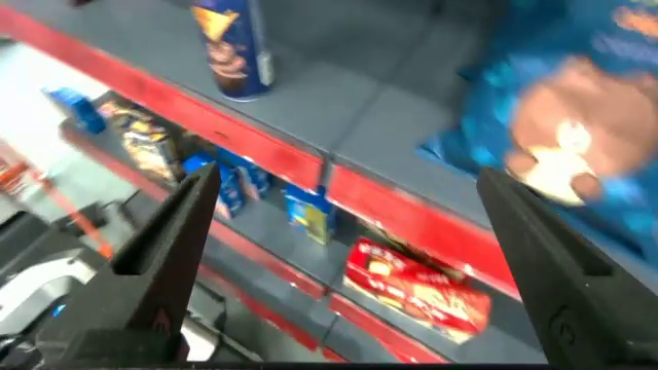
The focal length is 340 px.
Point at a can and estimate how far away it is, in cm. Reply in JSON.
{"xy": [234, 46], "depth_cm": 31.5}
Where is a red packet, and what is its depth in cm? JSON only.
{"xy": [416, 289], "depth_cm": 55.6}
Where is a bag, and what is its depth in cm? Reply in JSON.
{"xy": [577, 113], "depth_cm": 22.9}
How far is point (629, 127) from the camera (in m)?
0.22
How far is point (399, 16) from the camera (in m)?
0.45
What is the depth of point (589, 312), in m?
0.07
